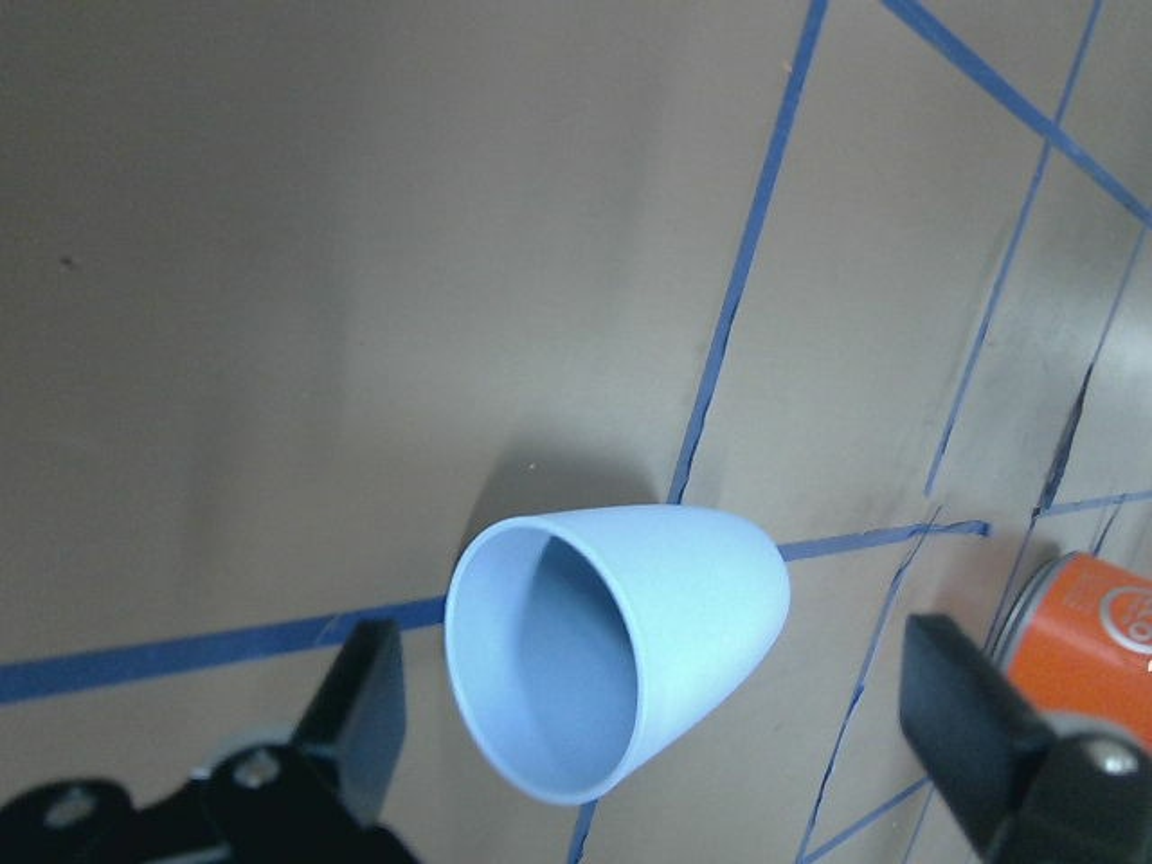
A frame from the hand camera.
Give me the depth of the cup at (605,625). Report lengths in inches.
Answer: The cup at (605,625) sits about 11.9 inches away.
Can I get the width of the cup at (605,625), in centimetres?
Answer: My estimate is 7.7 centimetres.
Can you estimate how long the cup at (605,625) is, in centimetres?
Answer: I make the cup at (605,625) about 11.6 centimetres.
